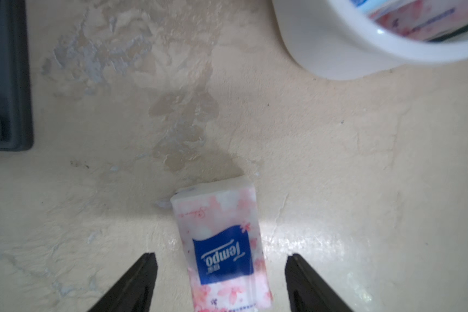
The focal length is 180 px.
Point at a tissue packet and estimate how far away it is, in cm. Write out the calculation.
Pixel: (213, 208)
Endpoints: (185, 255), (261, 241)
Span in the image = √((261 - 185)² + (255 - 241)²) = 77 px
Physical span ≈ 4.5 cm
Distance from the camera = focal length × physical span / span in the image = 180 × 4.5 / 77 = 10.5 cm
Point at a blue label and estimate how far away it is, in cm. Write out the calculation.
Pixel: (223, 252)
Endpoints: (196, 260), (250, 248)
Span in the image = √((250 - 196)² + (260 - 248)²) = 55 px
Physical span ≈ 3.1 cm
Distance from the camera = focal length × physical span / span in the image = 180 × 3.1 / 55 = 10.1 cm
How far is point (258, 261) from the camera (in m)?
0.107
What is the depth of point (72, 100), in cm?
12.5
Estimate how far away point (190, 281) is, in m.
0.111
